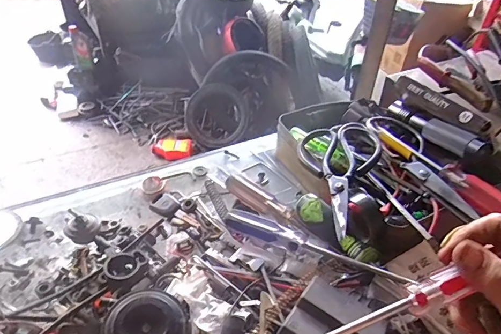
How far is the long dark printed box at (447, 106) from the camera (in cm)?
48.8
